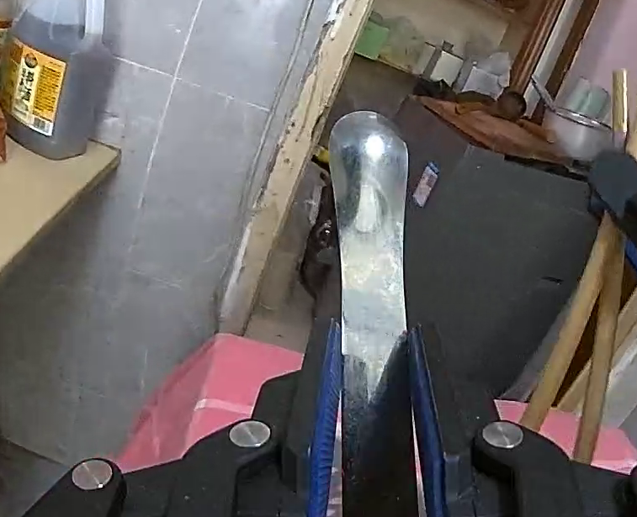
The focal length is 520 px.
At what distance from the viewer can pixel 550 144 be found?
120.6cm

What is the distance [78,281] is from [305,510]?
0.785 m

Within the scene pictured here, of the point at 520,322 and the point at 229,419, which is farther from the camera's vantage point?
the point at 520,322

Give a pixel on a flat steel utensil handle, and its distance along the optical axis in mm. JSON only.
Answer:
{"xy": [374, 255], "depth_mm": 130}

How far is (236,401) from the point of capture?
381 mm

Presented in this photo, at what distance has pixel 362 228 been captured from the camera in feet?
0.431

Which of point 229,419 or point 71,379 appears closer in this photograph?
point 229,419

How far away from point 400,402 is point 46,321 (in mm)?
840

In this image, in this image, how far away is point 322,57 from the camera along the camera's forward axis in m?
0.630

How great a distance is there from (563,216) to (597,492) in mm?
1221

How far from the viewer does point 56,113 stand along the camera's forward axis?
539 millimetres

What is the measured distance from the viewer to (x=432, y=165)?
46.09 inches

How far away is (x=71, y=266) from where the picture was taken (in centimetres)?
74.8

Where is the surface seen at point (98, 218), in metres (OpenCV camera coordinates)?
(-0.323, -0.051, 0.711)

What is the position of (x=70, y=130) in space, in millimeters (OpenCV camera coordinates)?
(-305, -146, 567)

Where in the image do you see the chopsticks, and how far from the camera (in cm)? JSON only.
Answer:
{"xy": [608, 290], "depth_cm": 15.4}

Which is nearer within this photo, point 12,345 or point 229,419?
point 229,419

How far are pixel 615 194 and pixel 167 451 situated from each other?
0.346 metres

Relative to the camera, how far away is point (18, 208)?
18.20 inches
